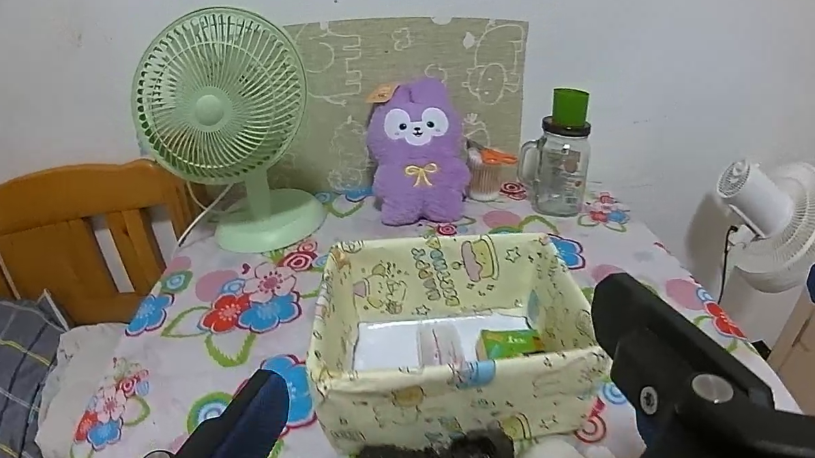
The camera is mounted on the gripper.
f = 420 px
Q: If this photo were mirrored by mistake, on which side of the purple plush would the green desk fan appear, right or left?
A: right
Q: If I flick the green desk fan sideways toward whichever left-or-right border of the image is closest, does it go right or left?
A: left
